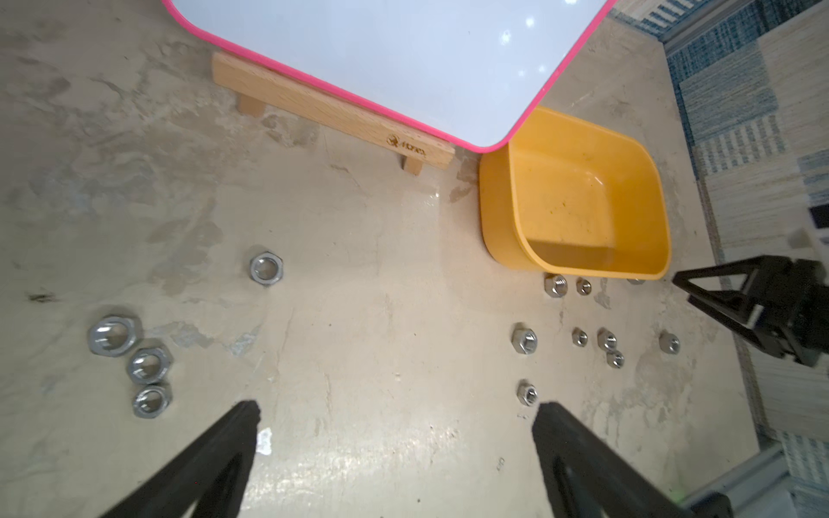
[request] Which side of the larger nut near (151, 402) are the gripper jaws on in the image, right or left?
[reply] right
[request] in the photo, does the wooden stand near (260, 85) have to go down or up to get to the hex nut near (148, 365)?
[reply] down
[request] Looking at the image, are the gripper's fingertips to the left or to the right of the wooden stand near (260, 85)?
[reply] right
[request] Should the gripper move right or left so that it ends up closer to the hex nut near (148, 365)?
[reply] left
[request] In this photo, which way must the larger nut near (151, 402) travel vertically to reach the wooden stand near (260, 85): up or down?
[reply] up
